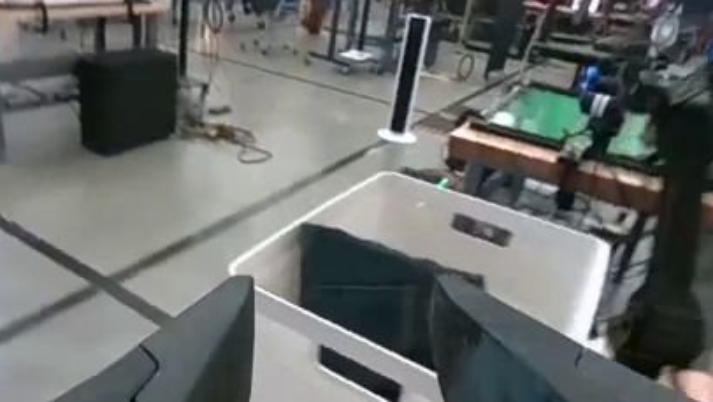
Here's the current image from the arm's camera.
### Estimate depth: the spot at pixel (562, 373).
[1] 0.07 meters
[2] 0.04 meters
[1] 0.07 meters

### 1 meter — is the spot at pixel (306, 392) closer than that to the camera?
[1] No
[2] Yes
[2] Yes

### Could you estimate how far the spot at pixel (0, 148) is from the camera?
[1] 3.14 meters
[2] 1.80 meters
[1] 3.14 meters

